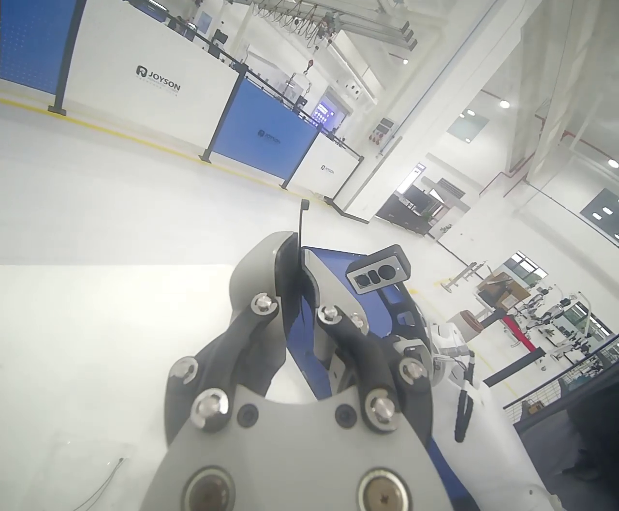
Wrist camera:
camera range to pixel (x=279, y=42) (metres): 5.18
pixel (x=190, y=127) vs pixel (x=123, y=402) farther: pixel (x=190, y=127)
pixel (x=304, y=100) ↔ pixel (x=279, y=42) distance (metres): 2.21
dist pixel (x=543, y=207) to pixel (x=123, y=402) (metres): 8.25
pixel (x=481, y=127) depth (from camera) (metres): 5.89
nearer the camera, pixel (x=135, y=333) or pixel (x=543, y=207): pixel (x=135, y=333)
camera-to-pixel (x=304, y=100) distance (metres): 4.40
